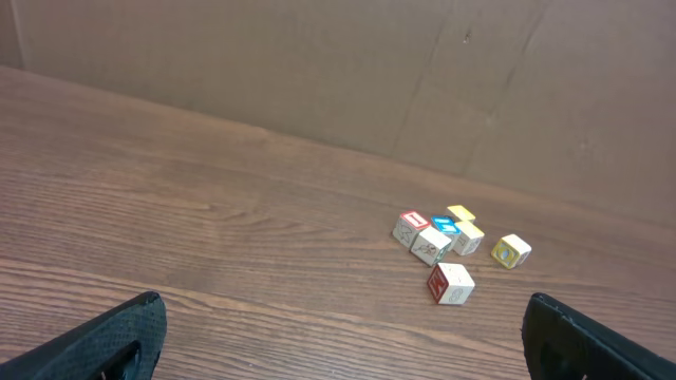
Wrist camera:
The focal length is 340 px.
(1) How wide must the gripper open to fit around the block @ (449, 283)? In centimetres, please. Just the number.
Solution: 4.6
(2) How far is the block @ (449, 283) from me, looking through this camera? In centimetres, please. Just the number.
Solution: 33.4
